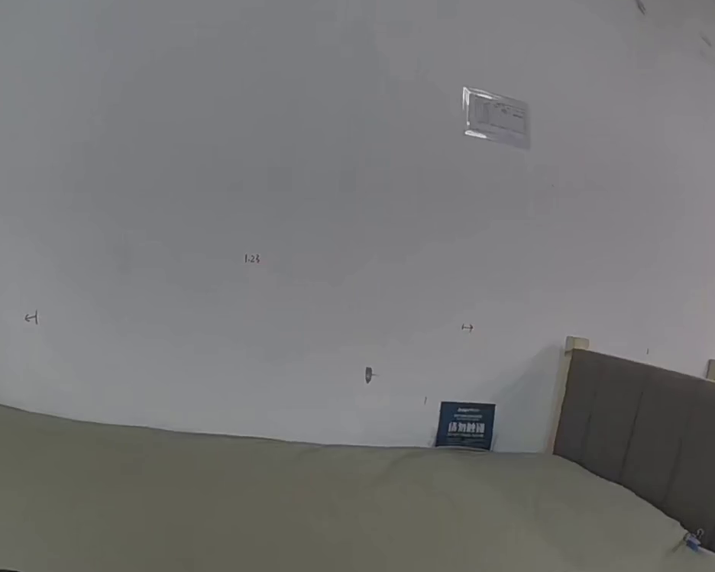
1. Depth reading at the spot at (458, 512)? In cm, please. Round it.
72
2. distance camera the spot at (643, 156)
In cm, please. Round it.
135
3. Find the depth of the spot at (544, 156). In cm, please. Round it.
127
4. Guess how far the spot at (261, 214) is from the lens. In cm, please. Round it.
112
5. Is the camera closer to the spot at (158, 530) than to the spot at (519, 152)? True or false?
true
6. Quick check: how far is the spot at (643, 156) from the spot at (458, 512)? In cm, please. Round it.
139
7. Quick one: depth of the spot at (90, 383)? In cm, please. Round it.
102
